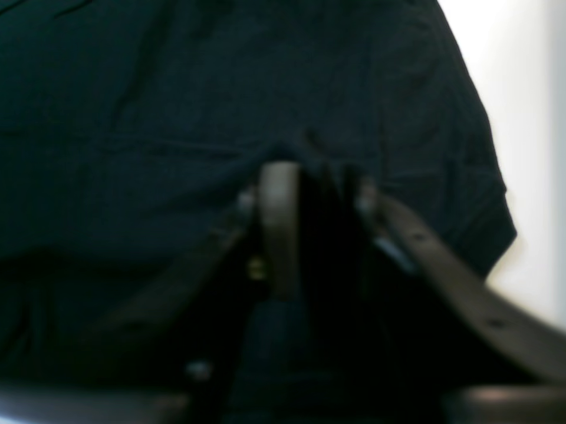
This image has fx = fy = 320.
how far the surface at (50, 259) from the surface at (323, 142)
In inches, please.
6.5 inches
Check which of the surface at (510, 226) and the surface at (321, 84) is farther from the camera.
the surface at (321, 84)
So which is further, the surface at (47, 107) or the surface at (323, 142)?
the surface at (47, 107)
How far into the scene is the surface at (37, 30), counting from the camera in inches?
10.2 inches
Range to the surface at (249, 160) in inches?
7.7 inches
what is distance of the surface at (50, 259) to the camera
In inches, please.
7.6 inches
